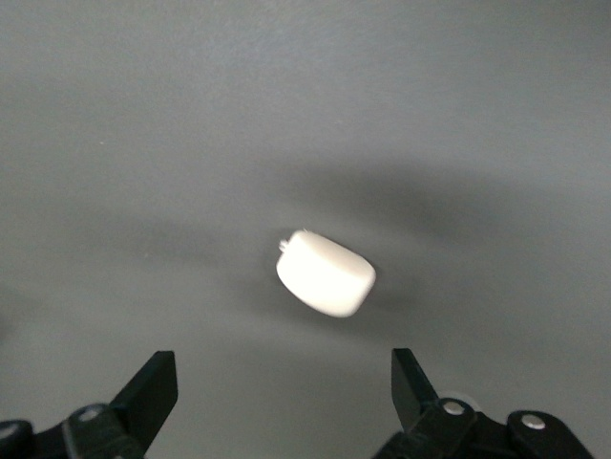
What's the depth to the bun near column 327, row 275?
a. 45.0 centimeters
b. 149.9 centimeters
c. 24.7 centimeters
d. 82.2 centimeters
c
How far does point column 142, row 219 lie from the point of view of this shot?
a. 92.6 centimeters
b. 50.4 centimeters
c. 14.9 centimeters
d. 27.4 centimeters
d
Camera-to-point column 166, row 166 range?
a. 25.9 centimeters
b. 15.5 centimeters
a
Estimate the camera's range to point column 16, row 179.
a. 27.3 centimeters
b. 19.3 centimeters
a
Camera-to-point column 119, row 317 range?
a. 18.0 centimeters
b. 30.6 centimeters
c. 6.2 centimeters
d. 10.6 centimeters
b
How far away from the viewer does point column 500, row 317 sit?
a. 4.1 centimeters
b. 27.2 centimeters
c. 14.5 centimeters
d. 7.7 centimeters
b
